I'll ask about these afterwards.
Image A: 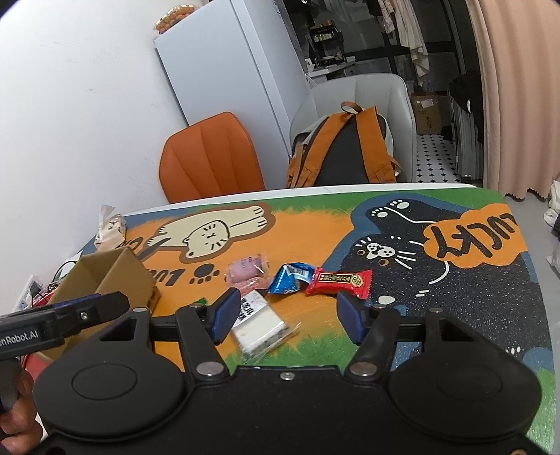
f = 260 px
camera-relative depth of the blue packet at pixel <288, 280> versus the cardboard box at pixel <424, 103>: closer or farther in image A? closer
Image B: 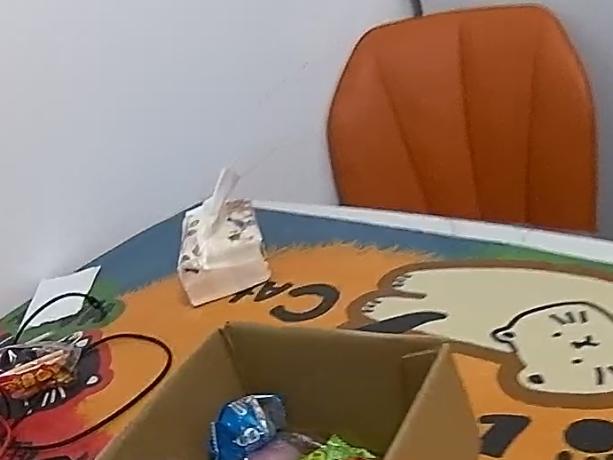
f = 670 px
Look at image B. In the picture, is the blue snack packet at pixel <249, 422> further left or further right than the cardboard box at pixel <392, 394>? left
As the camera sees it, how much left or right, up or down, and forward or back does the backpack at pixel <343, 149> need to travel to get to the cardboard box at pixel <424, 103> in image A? 122.7 cm to the right; 104.9 cm up; 143.6 cm forward
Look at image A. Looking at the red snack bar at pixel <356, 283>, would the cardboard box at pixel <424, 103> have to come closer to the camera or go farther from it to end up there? closer
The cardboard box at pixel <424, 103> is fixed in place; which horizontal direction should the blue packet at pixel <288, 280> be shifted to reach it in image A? right
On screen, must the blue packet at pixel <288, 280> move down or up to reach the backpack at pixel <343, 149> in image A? up
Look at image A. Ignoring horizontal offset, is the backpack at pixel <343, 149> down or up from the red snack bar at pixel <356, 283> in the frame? up
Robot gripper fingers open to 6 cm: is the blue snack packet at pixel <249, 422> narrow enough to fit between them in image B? yes
